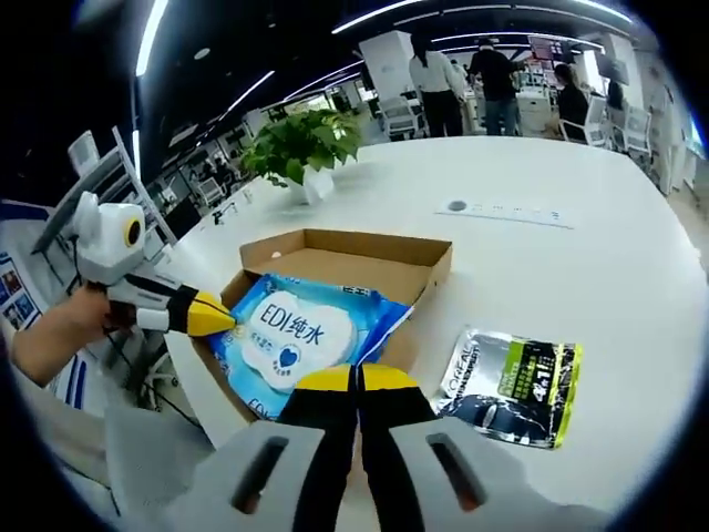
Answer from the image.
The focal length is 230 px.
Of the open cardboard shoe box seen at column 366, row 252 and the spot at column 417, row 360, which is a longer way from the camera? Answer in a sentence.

When the open cardboard shoe box seen at column 366, row 252 and the spot at column 417, row 360 are compared by camera distance, the farther is the open cardboard shoe box seen at column 366, row 252.

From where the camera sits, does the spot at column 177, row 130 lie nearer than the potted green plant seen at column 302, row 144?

No.

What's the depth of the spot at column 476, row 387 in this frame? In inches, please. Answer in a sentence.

The camera is separated from the spot at column 476, row 387 by 7.6in.

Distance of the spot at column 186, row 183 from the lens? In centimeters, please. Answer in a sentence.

The spot at column 186, row 183 has a depth from the camera of 473.2cm.

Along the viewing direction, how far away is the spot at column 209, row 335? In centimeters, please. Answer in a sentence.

The camera is separated from the spot at column 209, row 335 by 18.5cm.

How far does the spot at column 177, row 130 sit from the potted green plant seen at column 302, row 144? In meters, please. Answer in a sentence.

A string stretched from the potted green plant seen at column 302, row 144 to the spot at column 177, row 130 would measure 6.049m.

